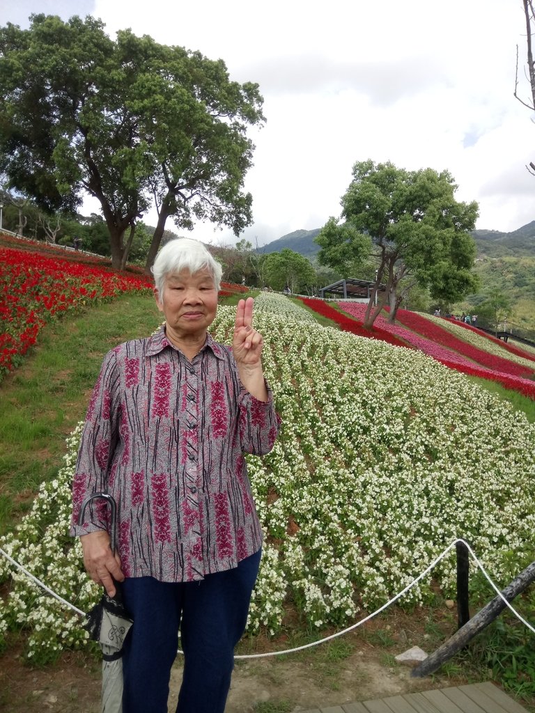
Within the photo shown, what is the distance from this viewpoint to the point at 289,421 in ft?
26.9

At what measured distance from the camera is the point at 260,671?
11.4ft

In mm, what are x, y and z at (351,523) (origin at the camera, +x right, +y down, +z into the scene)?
(923, 1834, 5598)

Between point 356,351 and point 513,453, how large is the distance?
191 inches

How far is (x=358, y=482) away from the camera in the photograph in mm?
6500

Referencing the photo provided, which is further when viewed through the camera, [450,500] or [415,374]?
[415,374]

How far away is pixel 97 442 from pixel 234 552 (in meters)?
0.67

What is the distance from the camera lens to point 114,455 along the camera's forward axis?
2041mm

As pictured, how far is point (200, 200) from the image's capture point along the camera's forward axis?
939 inches

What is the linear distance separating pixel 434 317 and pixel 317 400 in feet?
99.1

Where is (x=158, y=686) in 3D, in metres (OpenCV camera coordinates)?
(-0.42, 1.28, 1.97)

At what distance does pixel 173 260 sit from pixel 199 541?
3.54 feet

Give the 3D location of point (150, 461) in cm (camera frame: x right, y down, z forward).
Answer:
(-45, 40, 193)

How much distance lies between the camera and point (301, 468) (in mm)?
6633

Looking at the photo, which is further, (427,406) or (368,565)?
(427,406)

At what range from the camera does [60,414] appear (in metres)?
6.96

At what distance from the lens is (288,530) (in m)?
5.52

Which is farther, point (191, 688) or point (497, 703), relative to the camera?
point (497, 703)

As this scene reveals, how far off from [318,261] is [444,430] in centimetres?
1309

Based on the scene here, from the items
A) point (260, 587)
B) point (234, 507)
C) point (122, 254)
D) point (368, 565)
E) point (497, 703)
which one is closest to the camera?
point (234, 507)

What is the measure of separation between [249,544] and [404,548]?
3398mm

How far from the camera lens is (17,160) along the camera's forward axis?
22.7 metres

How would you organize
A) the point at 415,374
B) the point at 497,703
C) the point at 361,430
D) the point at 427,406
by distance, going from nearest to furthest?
the point at 497,703 → the point at 361,430 → the point at 427,406 → the point at 415,374
